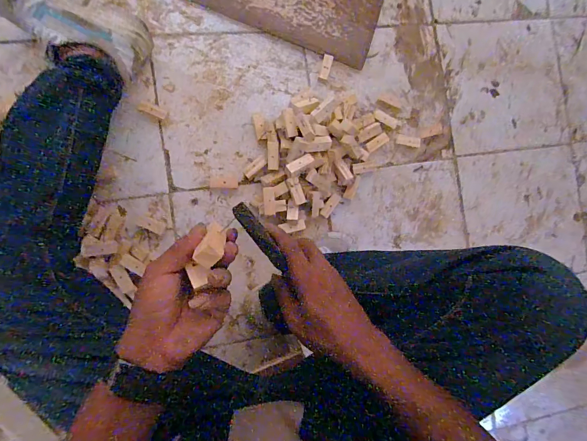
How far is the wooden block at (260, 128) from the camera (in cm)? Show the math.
Opposite edges: (258, 113), (261, 140)
True size: about 5.3 cm
Size in pixels = sqrt((261 - 258)^2 + (140 - 113)^2) = 27 px
Focal length: about 320 px
Depth = focal length * true size / size in pixels = 320 * 5.3 / 27 = 62.8 cm
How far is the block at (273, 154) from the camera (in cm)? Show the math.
Opposite edges: (272, 141), (273, 170)
True size: about 5.6 cm
Size in pixels = sqrt((273 - 272)^2 + (170 - 141)^2) = 29 px
Depth = focal length * true size / size in pixels = 320 * 5.6 / 29 = 61.8 cm
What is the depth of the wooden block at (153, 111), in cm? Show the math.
Opposite edges: (139, 103), (166, 116)
True size: about 5.6 cm
Size in pixels = sqrt((166 - 139)^2 + (116 - 103)^2) = 30 px
Depth = focal length * true size / size in pixels = 320 * 5.6 / 30 = 59.7 cm
